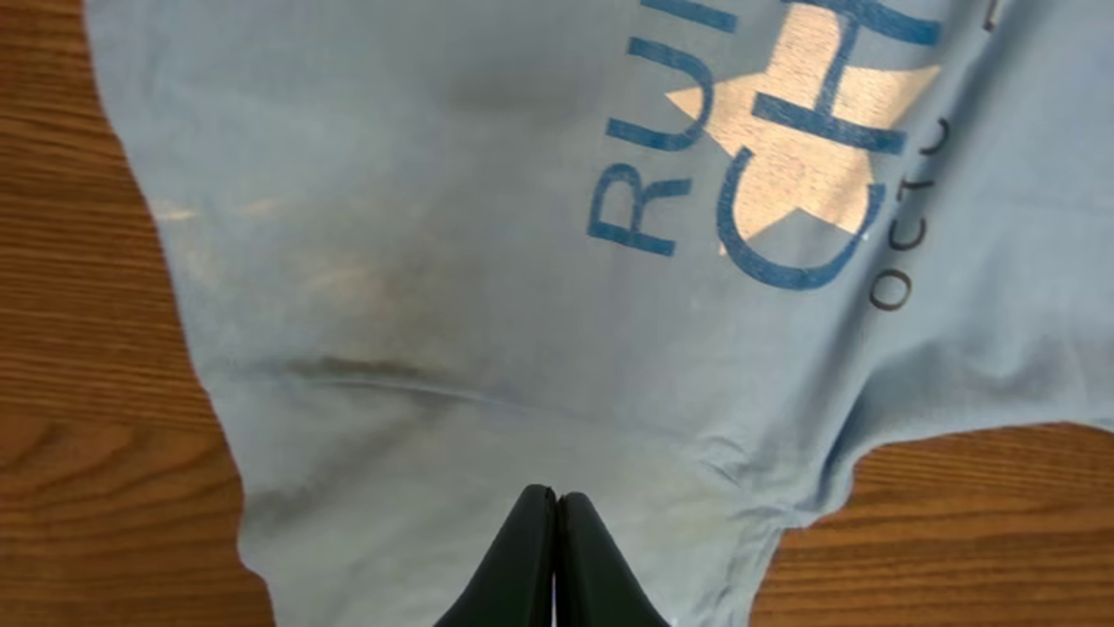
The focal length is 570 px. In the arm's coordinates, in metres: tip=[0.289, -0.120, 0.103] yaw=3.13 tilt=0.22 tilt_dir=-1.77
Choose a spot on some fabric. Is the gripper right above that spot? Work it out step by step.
Fabric: at (632, 251)
Spot straight below the gripper: (543, 336)
Offset right in the image ≈ 0.031 m
Offset up in the image ≈ 0.031 m
Image right, in the arm's axes = (cos(yaw), sin(yaw)) = (cos(3.13), sin(3.13)) = (-1.000, 0.012)
Image up, in the arm's axes = (-sin(yaw), cos(yaw)) = (-0.012, -1.000)
Move = offset right × image right + offset up × image up = 0.031 × (-1.000, 0.012) + 0.031 × (-0.012, -1.000) = (-0.031, -0.031) m
New position = tip + move = (0.289, -0.120) + (-0.031, -0.031) = (0.258, -0.151) m
Distance to move = √((-0.031)² + (-0.031)²) = 0.044 m
Lined up (within 0.02 m)? 0.044 ≥ 0.02, so no
